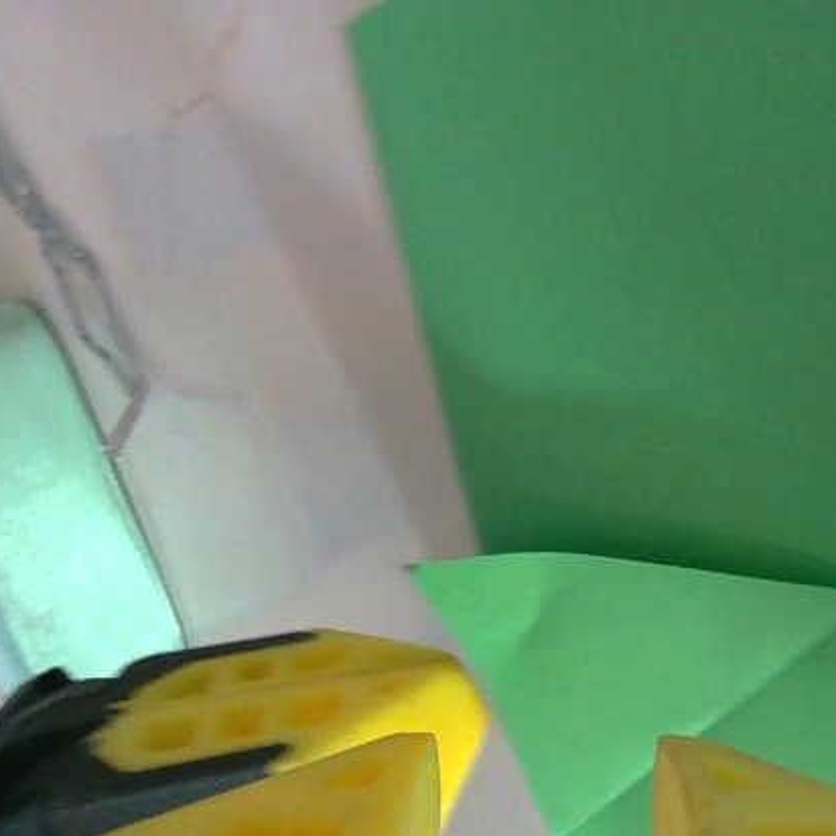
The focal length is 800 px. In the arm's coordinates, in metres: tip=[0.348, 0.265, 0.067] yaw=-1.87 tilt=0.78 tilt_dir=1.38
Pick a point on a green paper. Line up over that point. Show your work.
Green paper: pixel (601, 654)
Spot straight below the gripper: (784, 577)
Error right in the image ≈ -0.031 m
Error up in the image ≈ -0.034 m
Image right, in the arm's axes = (cos(yaw), sin(yaw)) = (cos(-1.87), sin(-1.87)) = (-0.295, -0.956)
Image up, in the arm's axes = (-sin(yaw), cos(yaw)) = (0.956, -0.295)
Move = error right × image right + error up × image up = -0.031 × (-0.295, -0.956) + (-0.034) × (0.956, -0.295) = (-0.023, 0.040) m
New position = tip + move = (0.348, 0.265) + (-0.023, 0.040) = (0.325, 0.305) m
Length of the move = √((-0.023)² + 0.040²) = 0.046 m
Lined up before moving (within 0.02 m)? 0.046 ≥ 0.02, so no
